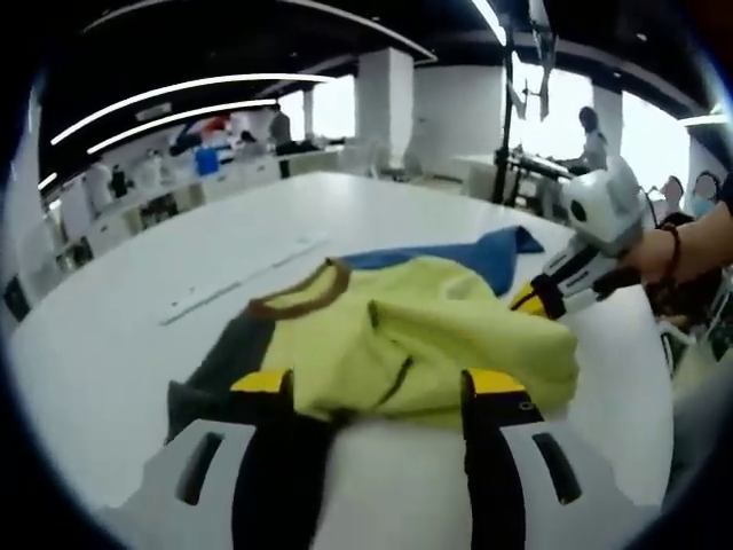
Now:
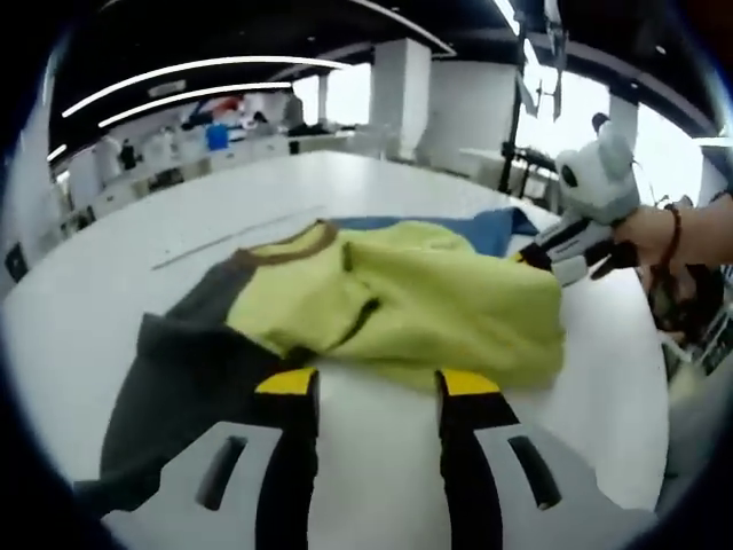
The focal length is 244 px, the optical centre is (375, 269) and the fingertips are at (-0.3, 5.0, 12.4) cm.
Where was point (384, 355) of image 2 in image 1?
[422, 407]
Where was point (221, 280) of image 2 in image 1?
[241, 337]
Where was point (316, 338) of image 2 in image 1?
[357, 401]
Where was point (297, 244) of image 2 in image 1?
[310, 291]
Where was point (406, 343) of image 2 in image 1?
[441, 396]
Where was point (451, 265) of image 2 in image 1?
[475, 320]
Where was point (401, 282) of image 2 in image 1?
[430, 340]
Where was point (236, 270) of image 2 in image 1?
[254, 326]
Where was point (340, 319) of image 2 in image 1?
[379, 382]
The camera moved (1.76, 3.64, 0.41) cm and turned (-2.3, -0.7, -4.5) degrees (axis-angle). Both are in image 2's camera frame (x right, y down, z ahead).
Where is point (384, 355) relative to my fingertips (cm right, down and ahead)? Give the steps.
In image 1: (422, 407)
Lens distortion: too large to triangulate
Estimated depth ~ 14.0 cm
Right of the camera ~ 0.6 cm
Down from the camera ~ 5.2 cm
Offset = (right, down, depth) - fingertips = (0.6, 5.2, 14.0) - (-0.3, 5.0, 12.4) = (0.9, 0.2, 1.6) cm
Between the fingers? no
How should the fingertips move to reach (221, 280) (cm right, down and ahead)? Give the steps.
In image 1: (241, 337)
Lens distortion: too large to triangulate
Estimated depth ~ 19.7 cm
Right of the camera ~ -14.6 cm
Down from the camera ~ 1.0 cm
Offset = (right, down, depth) - fingertips = (-14.6, 1.0, 19.7) - (-0.3, 5.0, 12.4) = (-14.3, -4.0, 7.3) cm
Between the fingers? no
